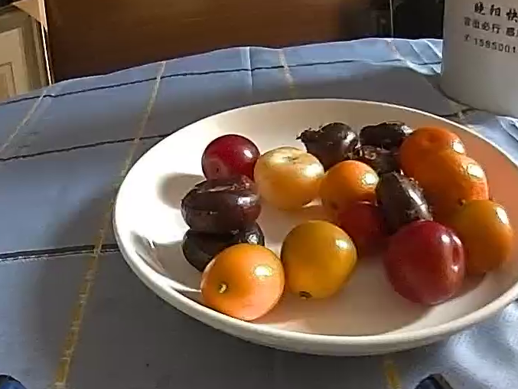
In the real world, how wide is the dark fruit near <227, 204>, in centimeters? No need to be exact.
~4 centimeters
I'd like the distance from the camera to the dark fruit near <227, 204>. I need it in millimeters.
~230 millimeters
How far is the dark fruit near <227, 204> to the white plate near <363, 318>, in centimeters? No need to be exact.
~9 centimeters
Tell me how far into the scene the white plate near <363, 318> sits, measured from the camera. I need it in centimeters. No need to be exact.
~21 centimeters
